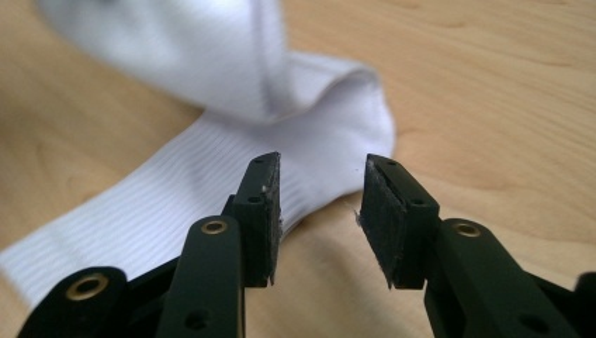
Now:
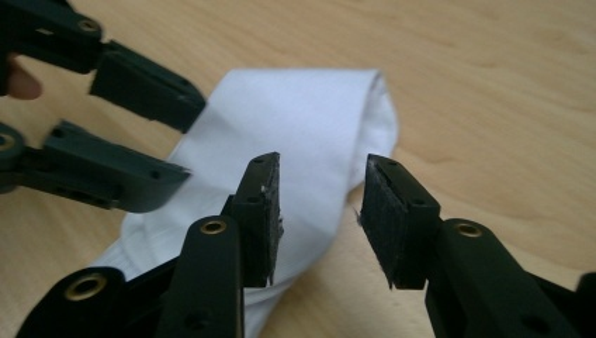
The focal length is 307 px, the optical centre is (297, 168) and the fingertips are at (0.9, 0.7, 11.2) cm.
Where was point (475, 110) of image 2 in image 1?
[442, 75]
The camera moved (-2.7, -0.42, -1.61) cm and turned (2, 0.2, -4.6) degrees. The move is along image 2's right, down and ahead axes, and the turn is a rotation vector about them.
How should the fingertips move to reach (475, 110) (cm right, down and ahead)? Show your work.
Match in image 1: (442, 75)
Lens distortion: small
Corrected for the turn = (442, 75) rotated by (-2, -0.2, 4.6) degrees = (446, 98)
Parallax in x = 446 - 475 = -29 px
Pixels from centre = 446 - 297 = 149 px
Depth = (focal length · move right - pixels from centre · move ahead) / parallax = (307 · (-2.7) - 149 · (-1.61)) / (-29) = (-828.9 - (-239.89)) / (-29) = -589.01 / (-29) = 20.3 cm
Right of the camera = (x - centre x) · depth / focal length = (475 - 297) · 20.3 / 307 = 11.8 cm
Down from the camera = (y - centre y) · depth / focal length = (110 - 168) · 20.3 / 307 = -3.8 cm
Offset = (right, down, depth) - fingertips = (11.8, -3.8, 20.3) - (0.9, 0.7, 11.2) = (10.9, -4.5, 9.1) cm
Between the fingers? no
